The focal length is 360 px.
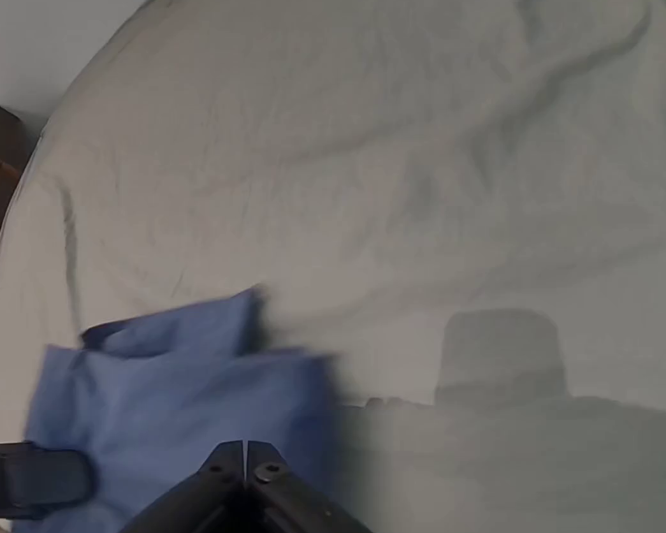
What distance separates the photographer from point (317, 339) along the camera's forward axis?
182mm

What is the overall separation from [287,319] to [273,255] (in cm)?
4.4

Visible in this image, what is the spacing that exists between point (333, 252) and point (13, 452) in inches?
9.52

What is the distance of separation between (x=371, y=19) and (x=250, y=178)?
18.2 cm

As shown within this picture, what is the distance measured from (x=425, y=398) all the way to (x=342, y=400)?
3.9 centimetres

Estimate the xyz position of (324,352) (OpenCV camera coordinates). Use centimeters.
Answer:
(-0.3, 4.3, 17.7)

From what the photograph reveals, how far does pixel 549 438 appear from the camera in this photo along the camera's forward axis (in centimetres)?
12.1

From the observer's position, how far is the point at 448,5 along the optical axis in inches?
9.38

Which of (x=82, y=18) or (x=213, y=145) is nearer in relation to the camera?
(x=213, y=145)

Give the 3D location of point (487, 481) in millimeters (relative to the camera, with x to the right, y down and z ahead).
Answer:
(67, 83, 123)

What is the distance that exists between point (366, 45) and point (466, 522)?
12.27 inches

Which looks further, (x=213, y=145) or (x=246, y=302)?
(x=213, y=145)

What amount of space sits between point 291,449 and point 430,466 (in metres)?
0.06

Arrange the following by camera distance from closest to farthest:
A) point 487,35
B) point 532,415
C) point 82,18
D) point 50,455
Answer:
point 532,415, point 50,455, point 487,35, point 82,18

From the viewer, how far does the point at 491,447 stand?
128mm

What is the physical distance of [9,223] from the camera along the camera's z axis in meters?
0.71

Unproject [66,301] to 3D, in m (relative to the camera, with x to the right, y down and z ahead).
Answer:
(-0.297, 0.037, 0.329)

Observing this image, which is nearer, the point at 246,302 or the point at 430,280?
the point at 430,280

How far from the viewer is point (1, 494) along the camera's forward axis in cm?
12.3

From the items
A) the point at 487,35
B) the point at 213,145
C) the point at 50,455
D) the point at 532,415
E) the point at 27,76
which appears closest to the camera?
the point at 532,415

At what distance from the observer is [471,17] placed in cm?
22.2

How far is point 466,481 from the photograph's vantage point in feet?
0.41

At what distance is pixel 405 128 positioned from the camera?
0.21 metres
